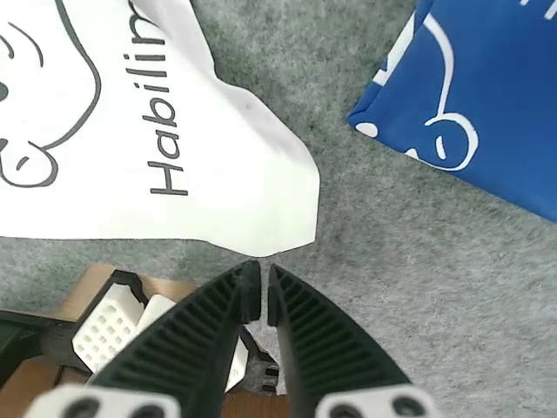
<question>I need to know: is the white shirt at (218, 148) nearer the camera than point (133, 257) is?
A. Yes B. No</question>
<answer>A</answer>
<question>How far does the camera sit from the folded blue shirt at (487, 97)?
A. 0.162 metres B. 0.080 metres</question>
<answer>A</answer>
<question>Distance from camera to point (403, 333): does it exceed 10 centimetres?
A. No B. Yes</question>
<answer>B</answer>
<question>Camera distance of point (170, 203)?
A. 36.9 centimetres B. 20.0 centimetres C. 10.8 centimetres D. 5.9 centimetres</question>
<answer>B</answer>
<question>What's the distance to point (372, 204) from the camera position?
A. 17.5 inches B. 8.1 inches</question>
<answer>B</answer>
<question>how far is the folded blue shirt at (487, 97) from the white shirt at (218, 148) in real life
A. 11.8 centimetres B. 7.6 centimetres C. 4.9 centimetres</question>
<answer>A</answer>
